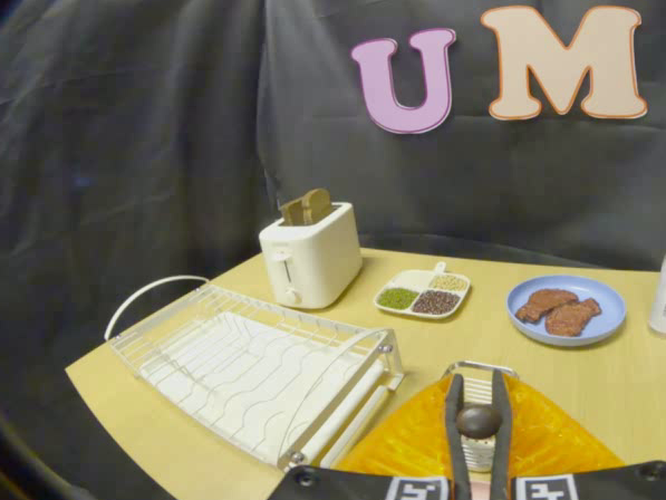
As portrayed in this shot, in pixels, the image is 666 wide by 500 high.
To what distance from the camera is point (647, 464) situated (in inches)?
1.77

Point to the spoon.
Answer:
[479,421]

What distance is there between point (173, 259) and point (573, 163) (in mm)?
1080

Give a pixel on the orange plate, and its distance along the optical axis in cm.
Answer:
(540, 440), 7.6 cm

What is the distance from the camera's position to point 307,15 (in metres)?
0.91

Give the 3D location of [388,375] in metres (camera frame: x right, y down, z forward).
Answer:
(0.064, 0.195, 0.470)

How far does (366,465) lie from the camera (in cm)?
8.1

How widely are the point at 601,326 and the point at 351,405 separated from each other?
39.1 centimetres

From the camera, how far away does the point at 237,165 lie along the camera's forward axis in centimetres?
112.9

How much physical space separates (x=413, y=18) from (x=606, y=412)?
997mm

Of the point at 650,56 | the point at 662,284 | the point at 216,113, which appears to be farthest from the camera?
the point at 216,113

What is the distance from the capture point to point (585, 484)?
4.8 centimetres

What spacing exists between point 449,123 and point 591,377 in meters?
0.69

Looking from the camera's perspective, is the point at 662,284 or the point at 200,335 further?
the point at 200,335

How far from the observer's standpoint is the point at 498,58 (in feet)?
2.12

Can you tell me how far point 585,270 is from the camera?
61.0 cm

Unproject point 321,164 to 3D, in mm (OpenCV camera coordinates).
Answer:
(-44, -283, 1067)

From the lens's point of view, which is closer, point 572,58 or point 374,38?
point 572,58

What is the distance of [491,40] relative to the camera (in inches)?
25.07
